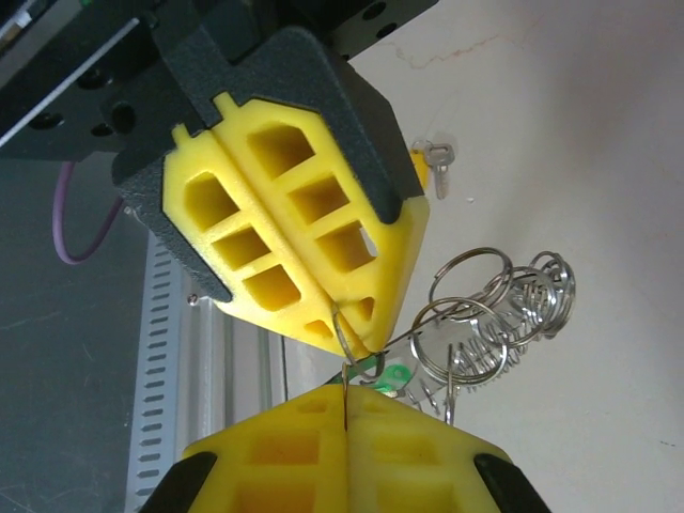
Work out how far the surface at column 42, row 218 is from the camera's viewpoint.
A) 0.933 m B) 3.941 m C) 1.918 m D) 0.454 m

D

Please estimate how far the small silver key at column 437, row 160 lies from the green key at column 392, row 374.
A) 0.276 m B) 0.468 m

A

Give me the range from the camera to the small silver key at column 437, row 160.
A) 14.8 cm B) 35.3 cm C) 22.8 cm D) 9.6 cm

B

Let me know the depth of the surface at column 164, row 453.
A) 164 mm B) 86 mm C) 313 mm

C

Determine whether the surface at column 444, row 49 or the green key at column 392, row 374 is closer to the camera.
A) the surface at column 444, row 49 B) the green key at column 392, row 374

B

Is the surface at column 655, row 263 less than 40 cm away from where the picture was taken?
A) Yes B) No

A

